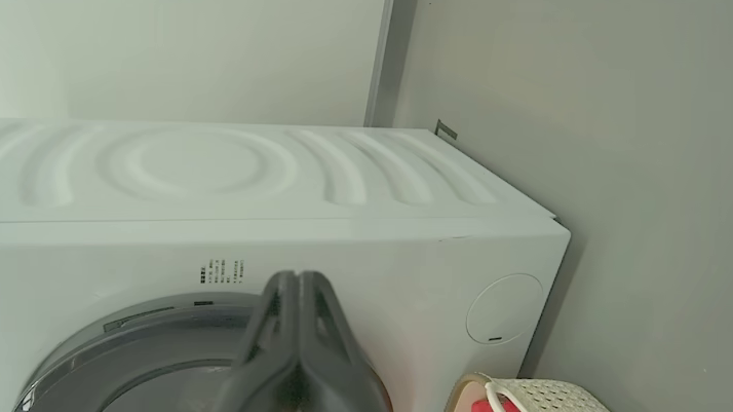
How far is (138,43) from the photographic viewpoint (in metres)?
0.74

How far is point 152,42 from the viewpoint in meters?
0.75

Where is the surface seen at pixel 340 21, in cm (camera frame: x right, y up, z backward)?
(-4.7, 28.6, -83.5)

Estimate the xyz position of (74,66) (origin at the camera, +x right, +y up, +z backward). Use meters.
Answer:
(-0.439, 0.214, -0.724)

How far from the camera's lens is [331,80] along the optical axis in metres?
0.87

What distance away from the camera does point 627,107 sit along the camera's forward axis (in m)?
0.43

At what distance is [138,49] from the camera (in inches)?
29.23

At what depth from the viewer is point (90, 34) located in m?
0.72

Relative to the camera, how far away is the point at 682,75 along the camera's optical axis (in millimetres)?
386

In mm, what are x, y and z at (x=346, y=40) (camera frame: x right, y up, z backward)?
(-38, 260, -848)

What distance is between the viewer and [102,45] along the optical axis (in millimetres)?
727

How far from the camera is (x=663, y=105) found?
15.74 inches
